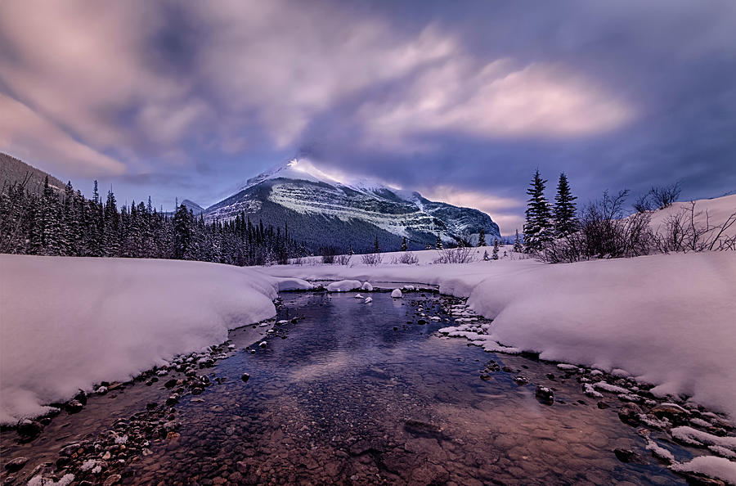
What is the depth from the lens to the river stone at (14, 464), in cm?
369.3
